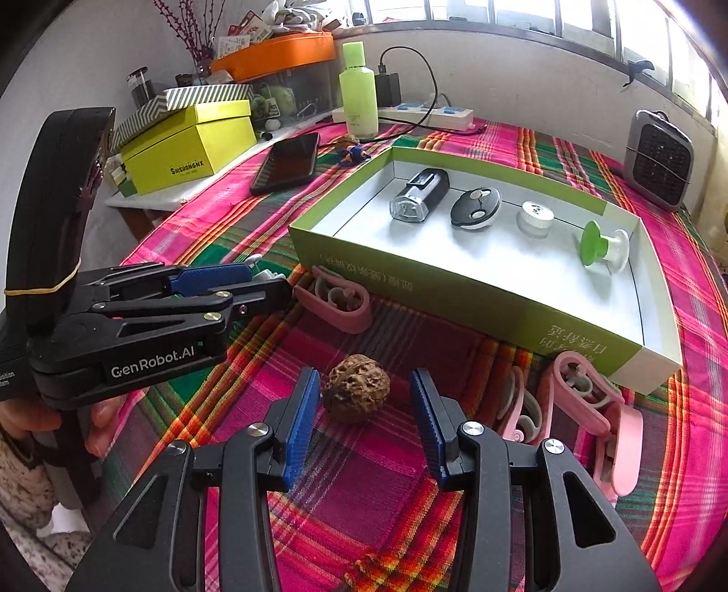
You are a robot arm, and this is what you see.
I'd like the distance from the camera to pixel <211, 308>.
I'd estimate 10.6 cm.
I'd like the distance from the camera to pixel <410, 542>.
I'd estimate 8.2 cm.
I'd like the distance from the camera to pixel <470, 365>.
I'd estimate 12.9 cm.
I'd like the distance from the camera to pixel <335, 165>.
I'd estimate 29.8 cm.
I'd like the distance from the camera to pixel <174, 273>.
I'd estimate 14.6 cm.
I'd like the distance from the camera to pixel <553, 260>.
I'd estimate 16.2 cm.
